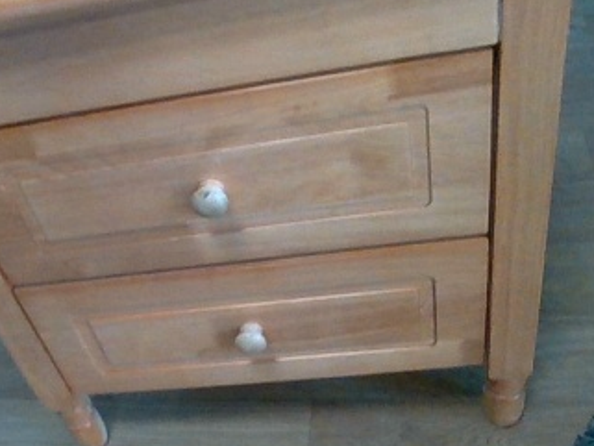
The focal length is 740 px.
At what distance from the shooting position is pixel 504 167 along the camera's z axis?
48.2 cm

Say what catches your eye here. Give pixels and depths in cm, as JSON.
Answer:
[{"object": "drawer", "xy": [219, 165], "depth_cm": 48.7}]

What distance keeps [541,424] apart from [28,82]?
541 mm

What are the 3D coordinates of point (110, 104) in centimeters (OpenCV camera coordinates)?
(-11.7, -7.4, 45.5)

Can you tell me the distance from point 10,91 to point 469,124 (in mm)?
283

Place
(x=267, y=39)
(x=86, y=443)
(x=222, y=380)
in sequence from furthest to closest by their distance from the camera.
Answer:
(x=86, y=443) > (x=222, y=380) > (x=267, y=39)

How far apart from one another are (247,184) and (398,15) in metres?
0.15

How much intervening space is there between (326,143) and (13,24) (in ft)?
0.66

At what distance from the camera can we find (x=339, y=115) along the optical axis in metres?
0.46

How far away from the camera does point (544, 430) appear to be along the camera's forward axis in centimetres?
69.7

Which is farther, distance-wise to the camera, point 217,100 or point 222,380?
point 222,380

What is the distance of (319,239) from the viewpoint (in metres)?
0.53

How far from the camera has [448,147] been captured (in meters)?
0.48

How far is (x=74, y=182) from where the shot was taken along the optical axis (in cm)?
49.7

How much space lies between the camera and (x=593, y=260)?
2.791 ft

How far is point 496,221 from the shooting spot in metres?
0.51

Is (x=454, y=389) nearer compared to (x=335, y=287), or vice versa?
(x=335, y=287)

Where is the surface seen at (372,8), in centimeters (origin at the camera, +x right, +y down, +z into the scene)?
(4.0, -11.6, 41.4)
